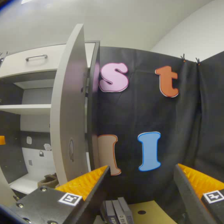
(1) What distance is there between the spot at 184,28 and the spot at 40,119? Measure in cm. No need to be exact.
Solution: 207 centimetres.
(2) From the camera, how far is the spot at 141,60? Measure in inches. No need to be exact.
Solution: 32 inches.
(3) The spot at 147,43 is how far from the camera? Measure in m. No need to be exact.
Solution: 2.07 metres.
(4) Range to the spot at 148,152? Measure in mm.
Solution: 748 millimetres.
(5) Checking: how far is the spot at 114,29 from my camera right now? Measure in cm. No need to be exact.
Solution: 172 centimetres.
